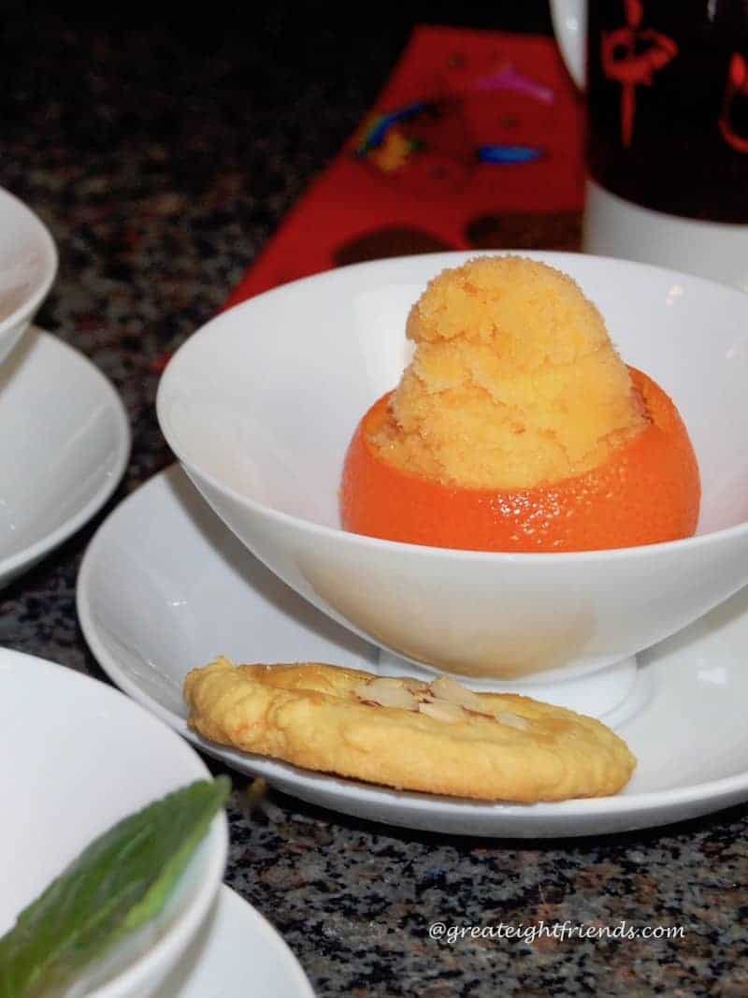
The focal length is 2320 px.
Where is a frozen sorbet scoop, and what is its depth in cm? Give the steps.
Location: (509, 381)
Opposite edges: (389, 404), (618, 358)
Apparent span = sqrt((618 - 389)^2 + (404 - 358)^2) = 234 px
Physical span ≈ 4.6 cm
Depth = focal length * physical span / apparent span = 2320 * 4.6 / 234 = 45.6 cm
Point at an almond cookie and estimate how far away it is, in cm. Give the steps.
Location: (408, 730)
Opposite edges: (184, 694), (631, 770)
Apparent span = sqrt((631 - 184)^2 + (770 - 694)^2) = 453 px
Physical span ≈ 8.0 cm
Depth = focal length * physical span / apparent span = 2320 * 8.0 / 453 = 41.0 cm
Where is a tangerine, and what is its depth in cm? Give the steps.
Location: (535, 512)
Opposite edges: (340, 506), (699, 485)
Apparent span = sqrt((699 - 340)^2 + (506 - 485)^2) = 360 px
Physical span ≈ 7.1 cm
Depth = focal length * physical span / apparent span = 2320 * 7.1 / 360 = 45.8 cm
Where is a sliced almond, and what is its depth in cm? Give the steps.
Location: (386, 694)
Opposite edges: (355, 687), (417, 701)
Apparent span = sqrt((417 - 355)^2 + (701 - 687)^2) = 64 px
Physical span ≈ 1.2 cm
Depth = focal length * physical span / apparent span = 2320 * 1.2 / 64 = 43.5 cm
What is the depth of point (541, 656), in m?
0.451
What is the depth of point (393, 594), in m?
0.438
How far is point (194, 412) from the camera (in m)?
0.481
